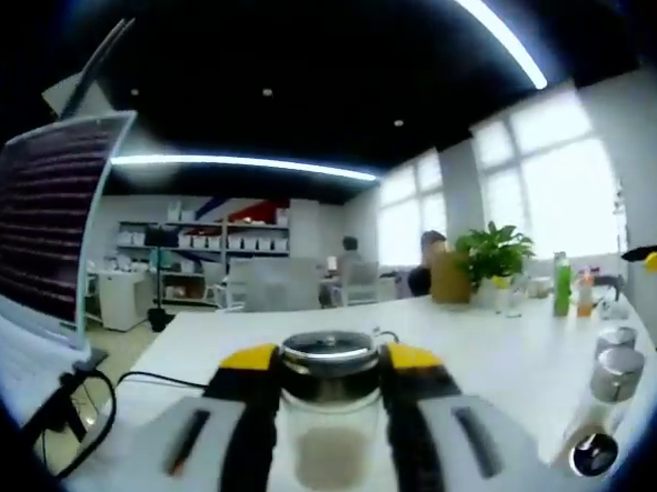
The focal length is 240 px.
At what distance from the camera does the white table at (504, 358) appear?
0.32 meters
Say whether pixel (197, 258) sits closer to the lens than pixel (221, 377) does. (yes/no)
no
dist the white table at (504, 358) to pixel (158, 257)?
3.61 meters
